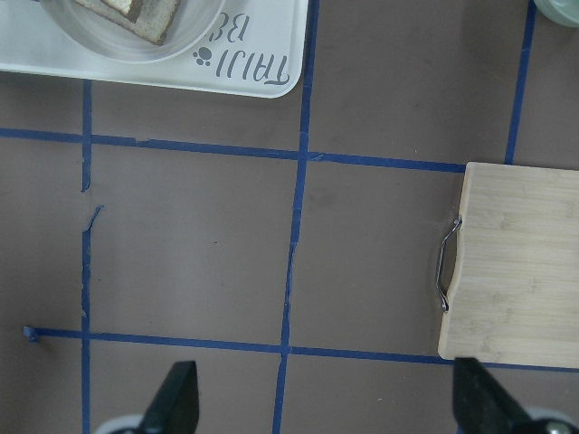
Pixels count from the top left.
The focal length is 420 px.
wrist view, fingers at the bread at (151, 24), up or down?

up

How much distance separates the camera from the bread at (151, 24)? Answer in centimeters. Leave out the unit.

42.6

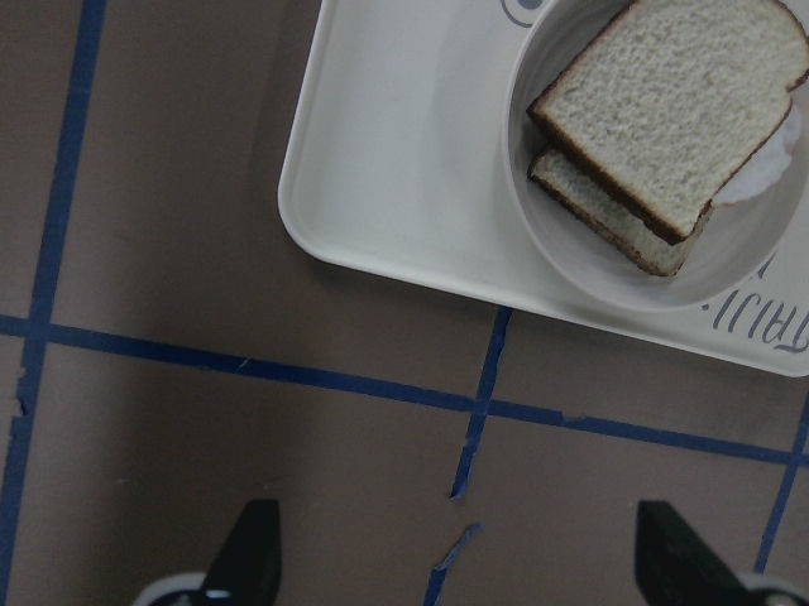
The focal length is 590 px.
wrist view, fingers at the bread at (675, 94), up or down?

up

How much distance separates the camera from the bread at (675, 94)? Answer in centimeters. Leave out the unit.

30.1

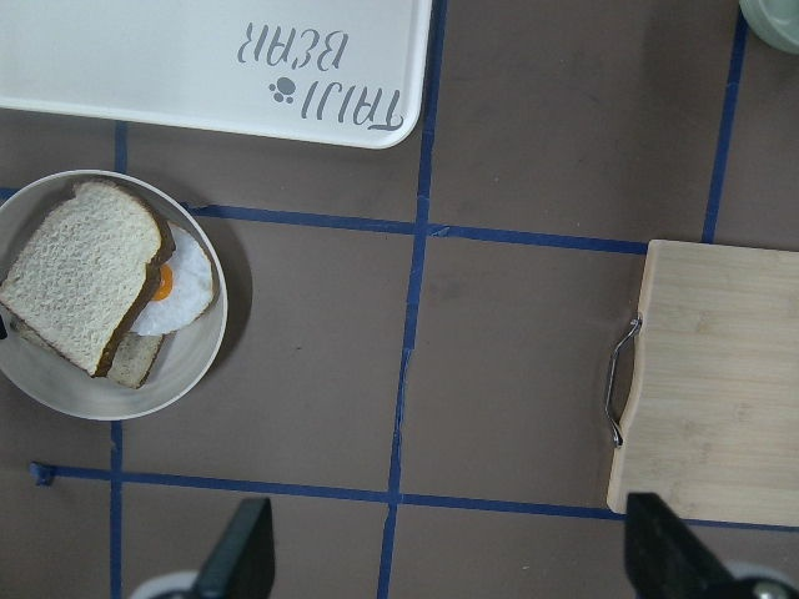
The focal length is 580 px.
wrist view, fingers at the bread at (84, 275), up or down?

up

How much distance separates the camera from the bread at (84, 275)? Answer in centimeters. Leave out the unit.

44.1

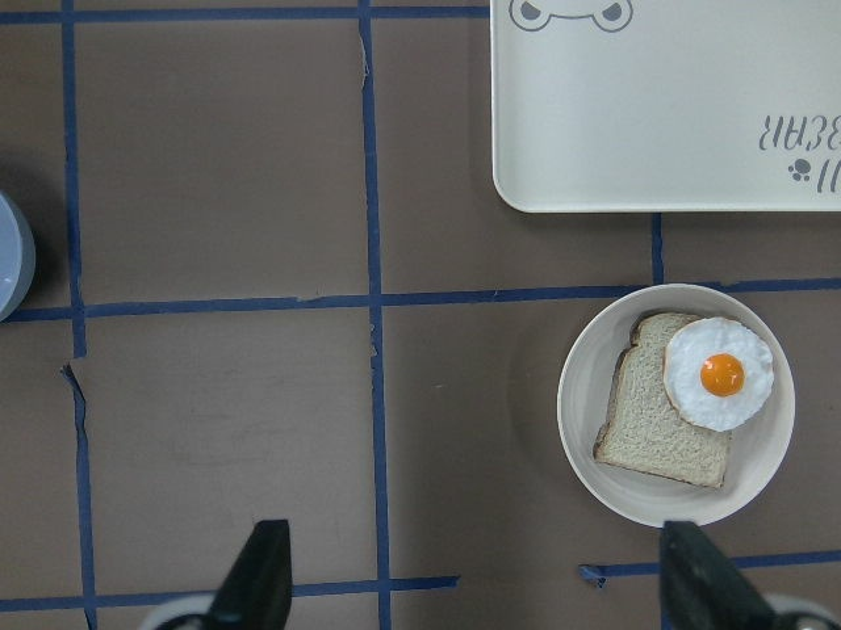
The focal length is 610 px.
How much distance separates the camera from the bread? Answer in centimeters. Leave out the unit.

49.3

